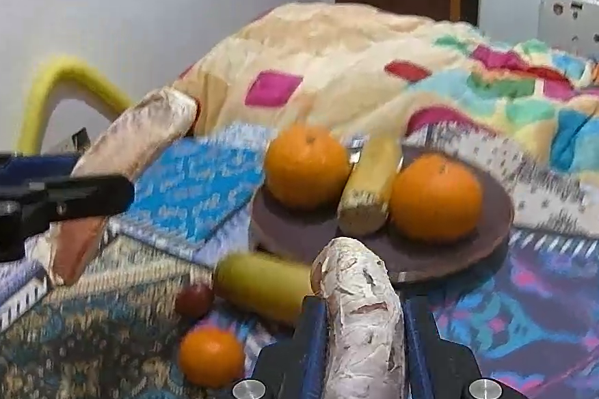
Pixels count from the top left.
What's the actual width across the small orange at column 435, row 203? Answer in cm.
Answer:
Maybe 5.9 centimetres.
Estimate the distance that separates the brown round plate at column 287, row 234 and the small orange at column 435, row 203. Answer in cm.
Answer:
I get 10.3 centimetres.
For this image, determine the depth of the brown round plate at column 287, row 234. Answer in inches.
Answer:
I'd estimate 11.4 inches.
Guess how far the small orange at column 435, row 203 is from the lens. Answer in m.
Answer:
0.261 metres or so.
